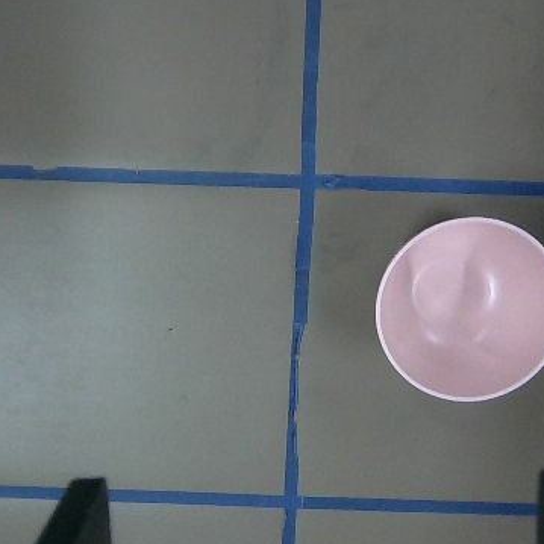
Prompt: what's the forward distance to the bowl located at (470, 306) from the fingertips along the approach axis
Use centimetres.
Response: The bowl located at (470, 306) is 33.6cm ahead.

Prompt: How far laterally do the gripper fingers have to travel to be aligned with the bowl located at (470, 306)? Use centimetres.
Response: 12.9cm to the right to line up with the bowl located at (470, 306).

